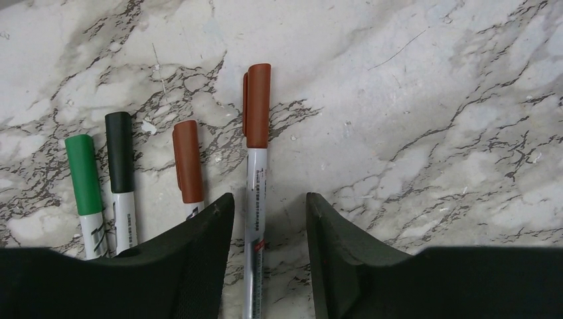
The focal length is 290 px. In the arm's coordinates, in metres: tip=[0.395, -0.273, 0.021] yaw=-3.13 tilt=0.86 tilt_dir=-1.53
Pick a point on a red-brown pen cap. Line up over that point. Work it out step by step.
Red-brown pen cap: pixel (184, 132)
Spot straight below the gripper: (270, 197)
Gap right in the image ~ -0.042 m
Gap up in the image ~ 0.034 m
Image right, in the arm's axes = (cos(yaw), sin(yaw)) = (cos(-3.13), sin(-3.13)) = (-1.000, -0.012)
Image up, in the arm's axes = (-sin(yaw), cos(yaw)) = (0.012, -1.000)
Move = gap right * image right + gap up * image up = -0.042 * (-1.000, -0.012) + 0.034 * (0.012, -1.000) = (0.042, -0.033) m
Goal = tip + move = (0.395, -0.273) + (0.042, -0.033) = (0.437, -0.306) m
Length of the move = sqrt(0.042**2 + (-0.033)**2) = 0.053 m
Lined up before moving (within 0.02 m)? 0.053 >= 0.02, so no
